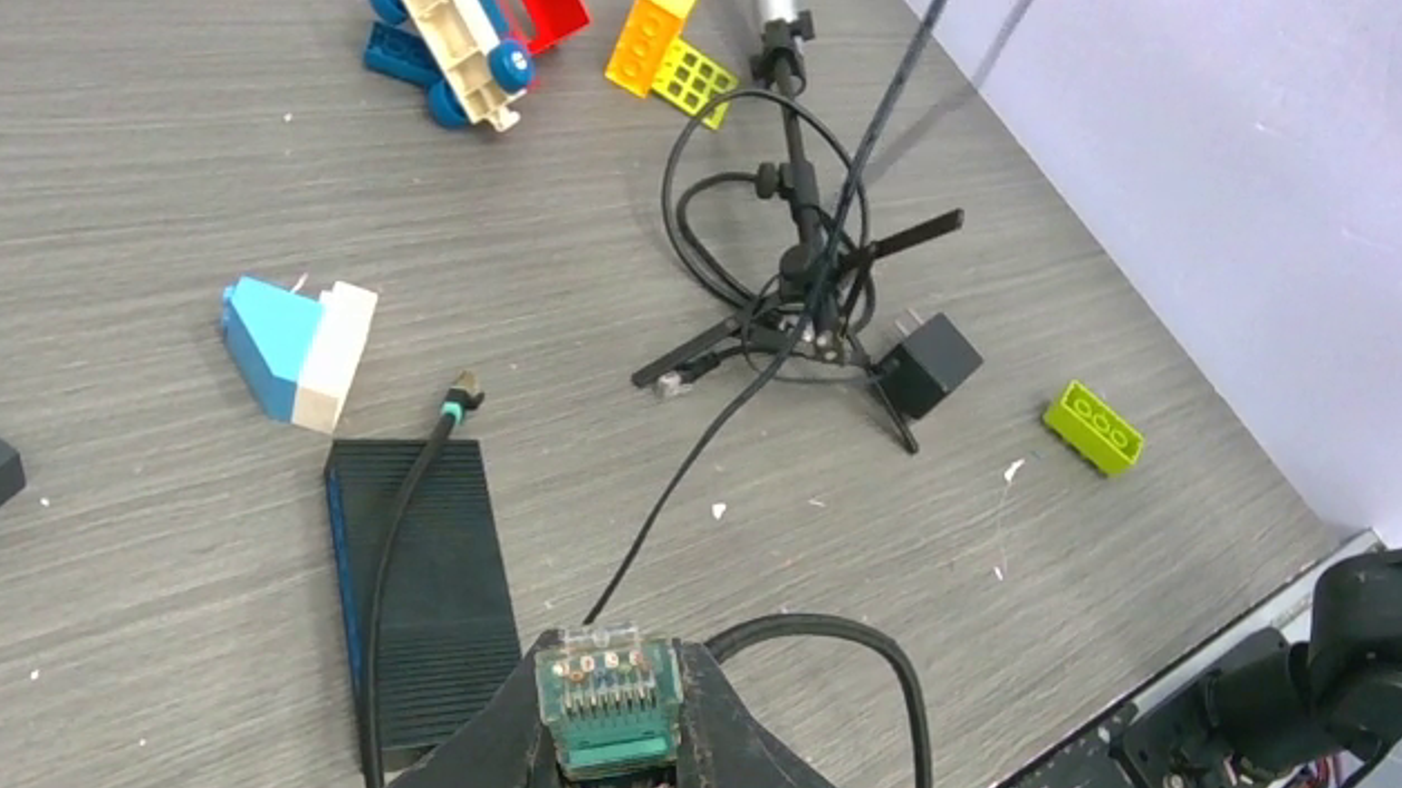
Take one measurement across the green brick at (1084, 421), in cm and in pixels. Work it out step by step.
Real size: about 6.7 cm
Edge pixels: (1058, 398), (1133, 465)
Size in pixels = sqrt((1133 - 1058)^2 + (465 - 398)^2) = 101 px
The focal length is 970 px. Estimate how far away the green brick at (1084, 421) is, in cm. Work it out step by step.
Depth = focal length * real size / size in pixels = 970 * 6.7 / 101 = 64.3 cm
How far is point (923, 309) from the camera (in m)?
0.67
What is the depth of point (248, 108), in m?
0.52
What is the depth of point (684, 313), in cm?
57.2
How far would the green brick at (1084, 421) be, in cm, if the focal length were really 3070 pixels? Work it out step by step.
Depth = focal length * real size / size in pixels = 3070 * 6.7 / 101 = 203.7 cm
